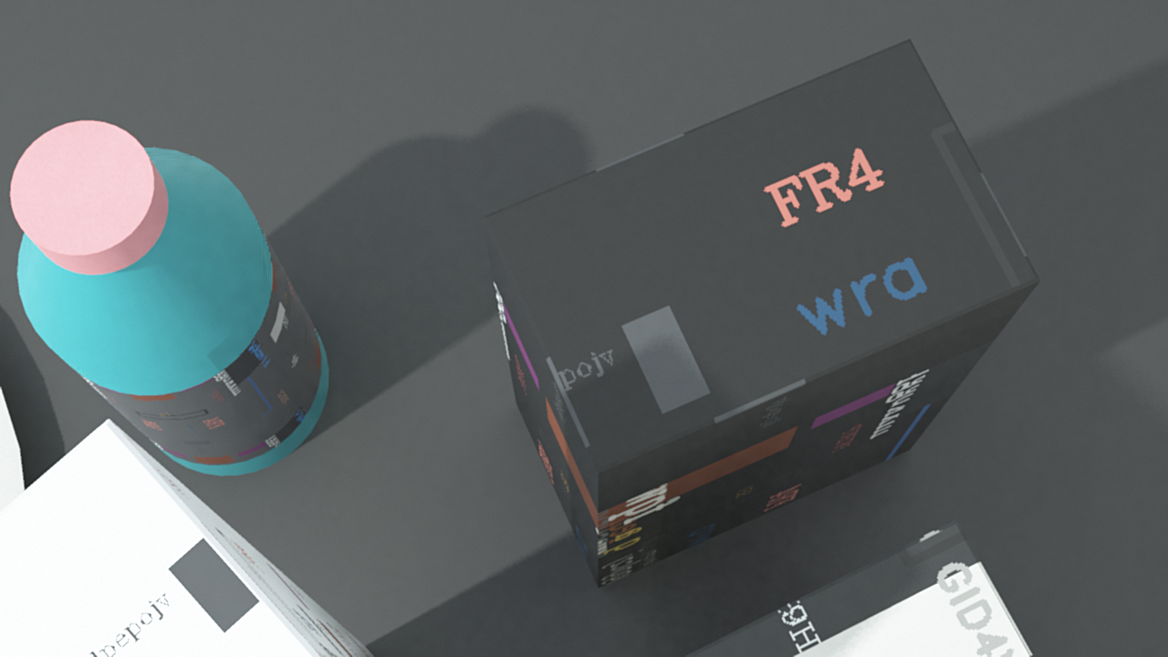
Tell me which of point 760,40 and the box at 751,307 sits nearer to the lens. the box at 751,307
Tell me which of the bottle at 166,297 and point 13,69 sits nearer to the lens. the bottle at 166,297
Tell me which of point 593,516 and point 1083,106 sits nearer to the lens. point 593,516
the depth at point 725,138? Measure in inches. approx. 14.9 inches
Give an estimate of the distance between the box at 751,307 and the bottle at 166,297. Measure in inches. approx. 5.2 inches
